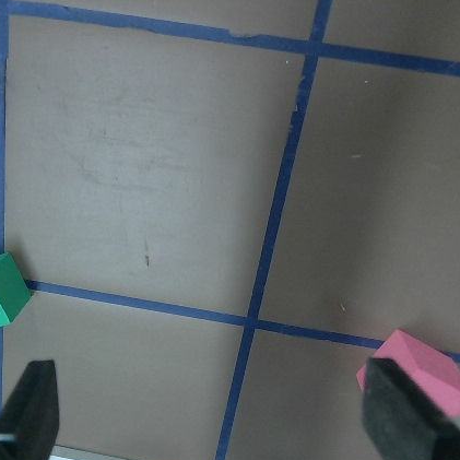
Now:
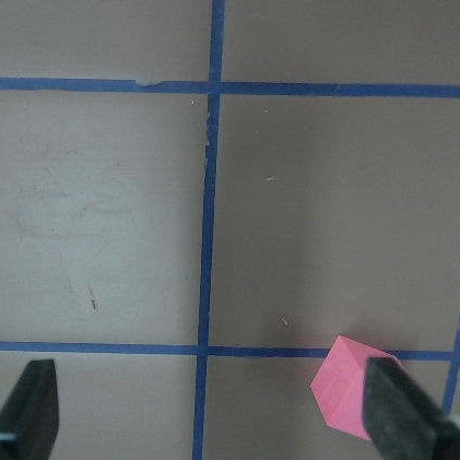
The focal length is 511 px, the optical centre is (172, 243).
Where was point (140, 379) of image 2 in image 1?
[183, 341]
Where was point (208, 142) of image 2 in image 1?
[295, 108]
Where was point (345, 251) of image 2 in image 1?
[422, 244]
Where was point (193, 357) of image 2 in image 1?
[241, 328]
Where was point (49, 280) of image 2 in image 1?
[106, 229]
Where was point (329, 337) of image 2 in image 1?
[386, 329]
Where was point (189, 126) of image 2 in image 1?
[278, 87]
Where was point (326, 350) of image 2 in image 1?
[380, 341]
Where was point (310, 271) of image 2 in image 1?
[380, 259]
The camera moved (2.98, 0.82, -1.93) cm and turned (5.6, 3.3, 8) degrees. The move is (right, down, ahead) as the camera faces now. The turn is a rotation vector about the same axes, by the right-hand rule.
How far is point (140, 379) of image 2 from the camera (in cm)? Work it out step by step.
Match in image 1: (183, 341)
Lens distortion: small
Without the rotation = (183, 341) rotated by (-5.6, -3.3, -8) degrees = (171, 393)
Parallax in x = 171 - 140 = 31 px
Pixels from centre = 171 - 172 = -1 px
Depth = (focal length × move right - pixels from centre × move ahead) / parallax = (511 × 2.98 - (-1) × (-1.93)) / 31 = (1522.78 - 1.93) / 31 = 1520.85 / 31 = 49.1 cm
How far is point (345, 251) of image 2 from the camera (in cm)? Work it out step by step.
Match in image 1: (422, 244)
Lens distortion: small
Without the rotation = (422, 244) rotated by (-5.6, -3.3, -8) degrees = (388, 261)
Parallax in x = 388 - 345 = 43 px
Pixels from centre = 388 - 172 = 216 px
Depth = (focal length × move right - pixels from centre × move ahead) / parallax = (511 × 2.98 - 216 × (-1.93)) / 43 = (1522.78 - (-416.88)) / 43 = 1939.66 / 43 = 45.1 cm
